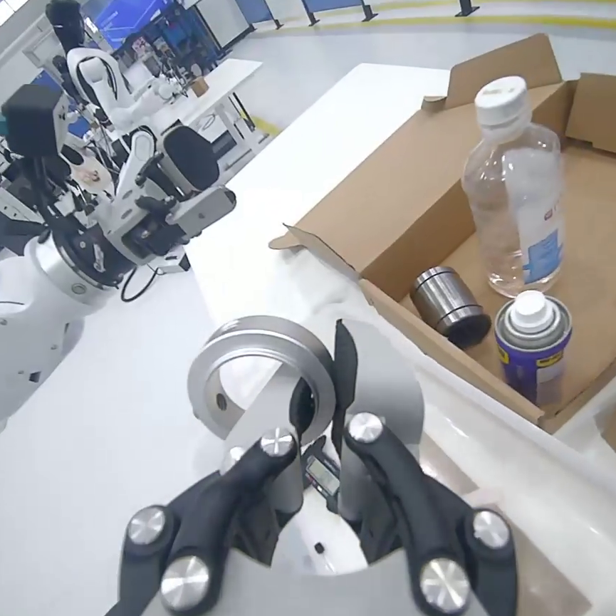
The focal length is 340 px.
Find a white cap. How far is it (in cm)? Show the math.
Location: (502, 98)
Edge pixels: (475, 106), (527, 96)
Size in the image = √((527 - 475)² + (106 - 96)²) = 53 px
Real size ≈ 2.9 cm
Distance from the camera = focal length × real size / size in the image = 340 × 2.9 / 53 = 18.6 cm
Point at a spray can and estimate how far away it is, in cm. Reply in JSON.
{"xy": [533, 328], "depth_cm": 20.2}
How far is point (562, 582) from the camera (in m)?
0.216
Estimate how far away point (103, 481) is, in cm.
174.5
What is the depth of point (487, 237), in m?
0.275
